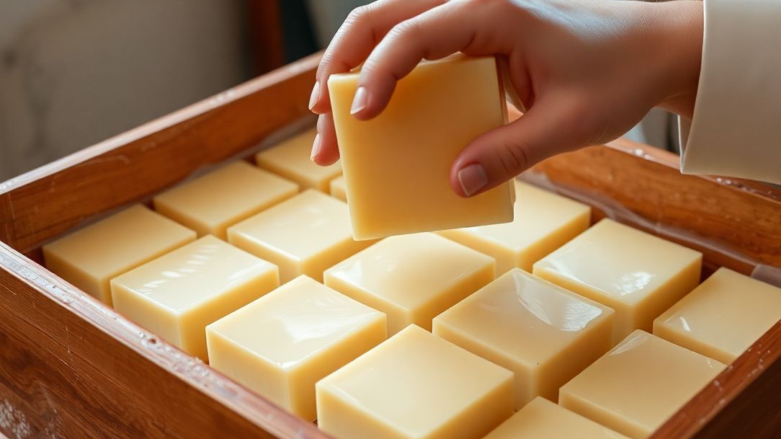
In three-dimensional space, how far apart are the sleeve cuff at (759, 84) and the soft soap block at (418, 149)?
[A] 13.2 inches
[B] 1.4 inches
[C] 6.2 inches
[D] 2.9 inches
[C]
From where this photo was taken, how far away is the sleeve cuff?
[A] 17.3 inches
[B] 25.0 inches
[B]
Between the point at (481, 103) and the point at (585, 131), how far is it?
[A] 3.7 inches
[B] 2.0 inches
[B]
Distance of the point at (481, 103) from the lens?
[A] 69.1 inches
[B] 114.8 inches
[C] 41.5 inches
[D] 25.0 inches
[D]
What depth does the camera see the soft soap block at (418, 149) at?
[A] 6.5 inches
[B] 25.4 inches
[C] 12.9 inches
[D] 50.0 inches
[B]
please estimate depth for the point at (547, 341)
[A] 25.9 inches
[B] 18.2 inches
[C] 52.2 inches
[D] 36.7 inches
[A]
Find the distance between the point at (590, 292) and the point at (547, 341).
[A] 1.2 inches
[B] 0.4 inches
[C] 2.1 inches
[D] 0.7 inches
[C]
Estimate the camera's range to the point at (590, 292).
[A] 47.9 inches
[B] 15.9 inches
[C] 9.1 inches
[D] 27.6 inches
[D]
